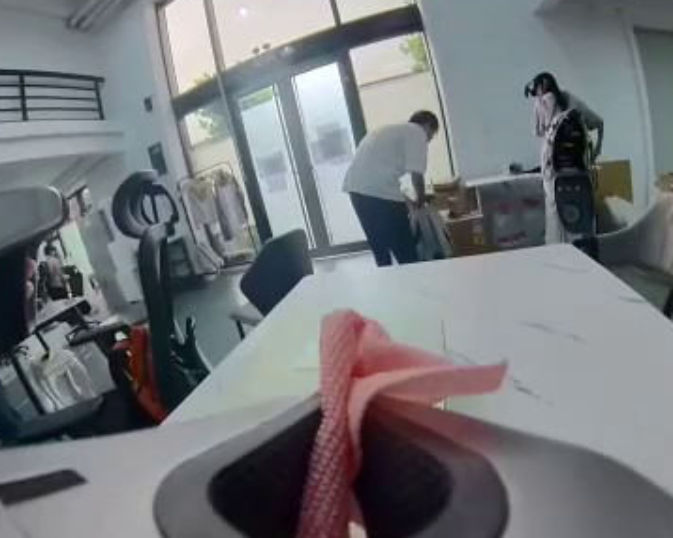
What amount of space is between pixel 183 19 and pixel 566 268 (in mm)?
5209

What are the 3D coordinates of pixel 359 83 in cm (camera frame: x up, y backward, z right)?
(220.4, -299.2, 28.0)

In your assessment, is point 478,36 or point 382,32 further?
point 382,32

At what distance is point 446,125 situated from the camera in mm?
2749

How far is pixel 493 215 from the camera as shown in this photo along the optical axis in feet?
7.603

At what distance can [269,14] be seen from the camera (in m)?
2.855

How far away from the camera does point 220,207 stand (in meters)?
3.404

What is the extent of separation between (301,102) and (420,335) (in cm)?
358.0

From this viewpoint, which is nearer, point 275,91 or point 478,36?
point 478,36

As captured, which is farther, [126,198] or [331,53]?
[331,53]

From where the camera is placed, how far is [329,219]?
3663mm

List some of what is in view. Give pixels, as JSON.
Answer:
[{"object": "pink cloth", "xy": [343, 439]}]

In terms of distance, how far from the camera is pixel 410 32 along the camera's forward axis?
258.9 cm

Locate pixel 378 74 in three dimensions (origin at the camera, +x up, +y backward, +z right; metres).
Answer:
(2.284, -2.901, 0.499)

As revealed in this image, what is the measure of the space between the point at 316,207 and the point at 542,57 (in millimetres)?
3140

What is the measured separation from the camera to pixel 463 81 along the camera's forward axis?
2443 millimetres

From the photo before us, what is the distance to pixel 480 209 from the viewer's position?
2370 millimetres

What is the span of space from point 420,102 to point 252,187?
2359 millimetres
